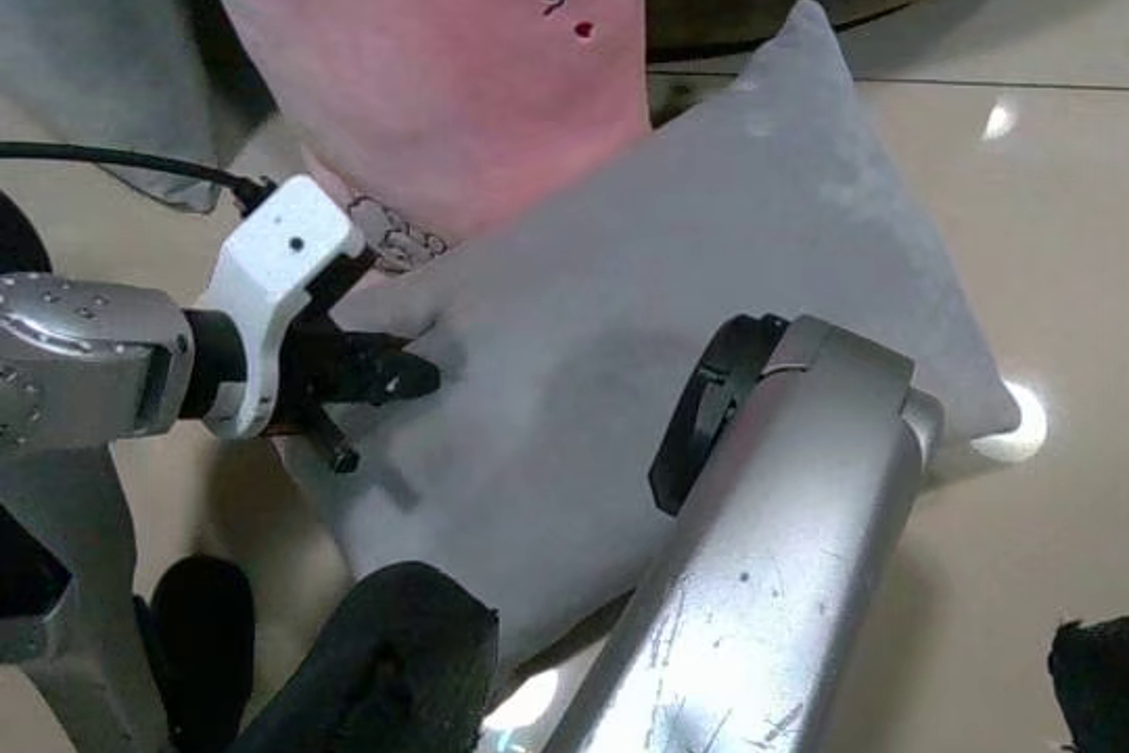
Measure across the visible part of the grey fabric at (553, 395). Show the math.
True span ≈ 39.9 cm
Edge pixels: (324, 514), (917, 209)
Span in the image = √((917 − 324)² + (514 − 209)²) = 667 px
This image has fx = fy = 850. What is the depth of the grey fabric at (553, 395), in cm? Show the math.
Distance from the camera = focal length × true span / span in the image = 850 × 39.9 / 667 = 50.8 cm
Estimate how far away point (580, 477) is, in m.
0.465
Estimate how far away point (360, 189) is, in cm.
51.0
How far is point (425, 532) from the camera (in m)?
0.474
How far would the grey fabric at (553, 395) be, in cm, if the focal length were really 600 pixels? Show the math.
Distance from the camera = focal length × true span / span in the image = 600 × 39.9 / 667 = 35.9 cm
